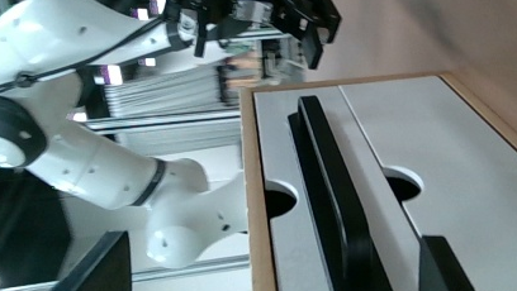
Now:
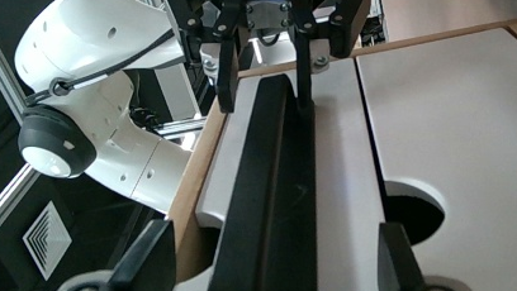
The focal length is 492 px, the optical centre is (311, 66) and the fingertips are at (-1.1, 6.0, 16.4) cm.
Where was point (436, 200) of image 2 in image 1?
[416, 181]
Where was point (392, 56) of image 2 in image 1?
[365, 88]
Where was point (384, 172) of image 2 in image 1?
[382, 163]
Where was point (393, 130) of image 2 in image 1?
[381, 138]
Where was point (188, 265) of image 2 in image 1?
[264, 211]
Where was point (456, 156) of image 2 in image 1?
[425, 157]
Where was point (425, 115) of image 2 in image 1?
[398, 131]
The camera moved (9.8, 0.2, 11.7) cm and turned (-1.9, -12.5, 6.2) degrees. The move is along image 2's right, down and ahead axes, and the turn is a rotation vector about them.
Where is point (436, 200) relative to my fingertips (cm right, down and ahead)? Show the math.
In image 1: (416, 181)
Lens distortion: small
Without the rotation = (416, 181) rotated by (1.9, 12.5, -6.2) degrees = (547, 153)
Disparity in x = 547 − 436 = 111 px
Pixels from centre = 547 − 311 = 236 px
Depth = (focal length × move right − pixels from centre × move ahead) / disparity = (492 × 9.8 − 236 × 11.7) / 111 = (4821.6 − 2761.2) / 111 = 2060.4 / 111 = 18.6 cm
Right of the camera = (x − centre x) × depth / focal length = (436 − 311) × 18.6 / 492 = 4.7 cm
Down from the camera = (y − centre y) × depth / focal length = (200 − 66) × 18.6 / 492 = 5.1 cm
From the fingertips = (right, down, depth) − fingertips = (4.7, 5.1, 18.6) − (-1.1, 6.0, 16.4) = (5.8, -0.9, 2.2) cm
If I closed now, would that point be between the fingertips? no
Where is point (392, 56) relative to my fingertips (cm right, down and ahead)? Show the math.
In image 1: (365, 88)
Lens distortion: small
Without the rotation = (365, 88) rotated by (1.9, 12.5, -6.2) degrees = (479, 60)
Disparity in x = 479 − 392 = 87 px
Pixels from centre = 479 − 311 = 168 px
Depth = (focal length × move right − pixels from centre × move ahead) / disparity = (492 × 9.8 − 168 × 11.7) / 87 = (4821.6 − 1965.6) / 87 = 2856 / 87 = 32.8 cm
Right of the camera = (x − centre x) × depth / focal length = (392 − 311) × 32.8 / 492 = 5.4 cm
Down from the camera = (y − centre y) × depth / focal length = (56 − 66) × 32.8 / 492 = -0.7 cm
From the fingertips = (right, down, depth) − fingertips = (5.4, -0.7, 32.8) − (-1.1, 6.0, 16.4) = (6.5, -6.7, 16.4) cm
If I closed now, would that point be between the fingertips? no
